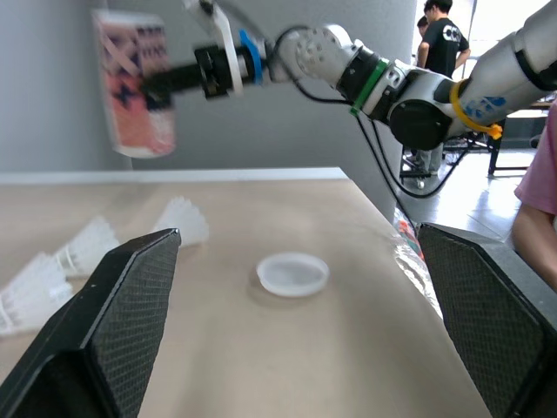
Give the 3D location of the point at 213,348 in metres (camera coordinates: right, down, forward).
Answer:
(-0.047, 0.100, 0.247)

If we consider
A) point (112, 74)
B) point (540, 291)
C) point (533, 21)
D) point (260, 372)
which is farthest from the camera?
point (112, 74)

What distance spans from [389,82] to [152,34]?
27.0 centimetres

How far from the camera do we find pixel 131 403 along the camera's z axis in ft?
0.22

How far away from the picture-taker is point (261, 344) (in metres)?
0.25

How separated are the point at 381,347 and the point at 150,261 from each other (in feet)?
0.70

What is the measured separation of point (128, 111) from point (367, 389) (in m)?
0.36

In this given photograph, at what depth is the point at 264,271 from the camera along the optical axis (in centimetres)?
33.9

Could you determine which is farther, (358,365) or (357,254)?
(357,254)

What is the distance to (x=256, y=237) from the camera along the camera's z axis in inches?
16.58

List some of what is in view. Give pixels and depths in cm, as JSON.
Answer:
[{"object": "lid", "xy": [292, 273], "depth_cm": 33.7}]

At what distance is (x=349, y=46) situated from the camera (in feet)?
1.27

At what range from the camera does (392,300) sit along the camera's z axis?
0.30m

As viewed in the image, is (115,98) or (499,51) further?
(115,98)

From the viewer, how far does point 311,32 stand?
391 mm

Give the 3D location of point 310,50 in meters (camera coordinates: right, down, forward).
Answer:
(0.036, -0.185, 0.393)

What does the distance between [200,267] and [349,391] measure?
0.20m

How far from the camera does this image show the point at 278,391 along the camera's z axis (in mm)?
212
